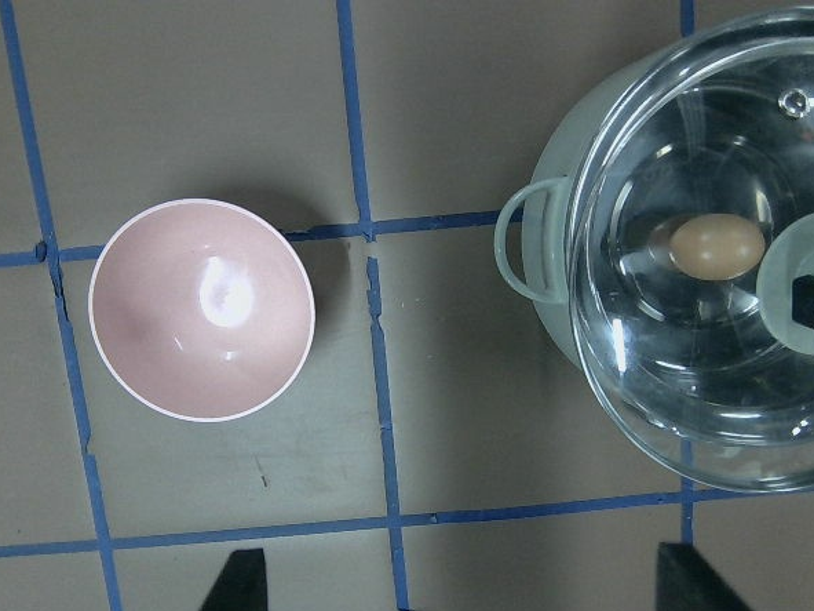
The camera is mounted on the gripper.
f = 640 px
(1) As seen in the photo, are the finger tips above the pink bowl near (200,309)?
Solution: No.
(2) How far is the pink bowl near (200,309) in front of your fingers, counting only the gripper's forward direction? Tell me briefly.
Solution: Looks like 32.7cm.
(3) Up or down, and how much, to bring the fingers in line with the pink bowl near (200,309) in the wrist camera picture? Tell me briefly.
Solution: Around 3.9cm up, I think.
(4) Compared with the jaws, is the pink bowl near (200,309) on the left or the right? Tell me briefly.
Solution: Left, that's it.
